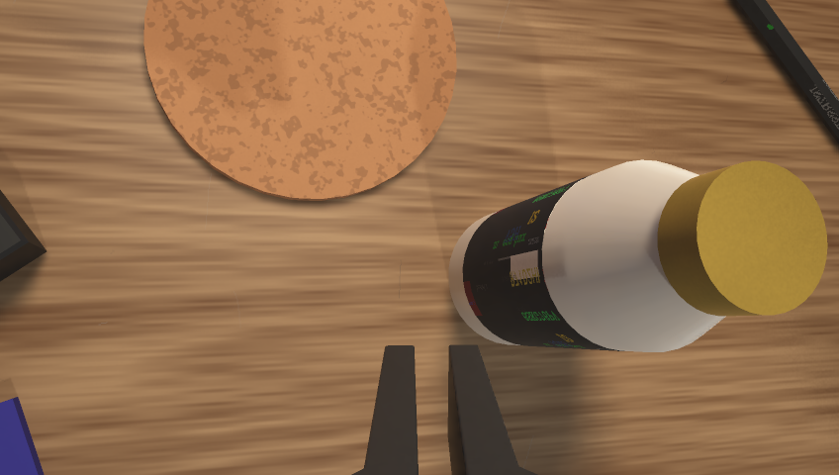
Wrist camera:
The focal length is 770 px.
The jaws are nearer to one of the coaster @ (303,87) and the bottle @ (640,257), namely the bottle.
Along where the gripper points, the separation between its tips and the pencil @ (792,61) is 179 mm.
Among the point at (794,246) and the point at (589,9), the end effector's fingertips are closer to the point at (794,246).
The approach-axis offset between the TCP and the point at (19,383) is 75 mm.
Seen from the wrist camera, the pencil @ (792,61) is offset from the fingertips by 148 mm right.
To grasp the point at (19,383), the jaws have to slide left.
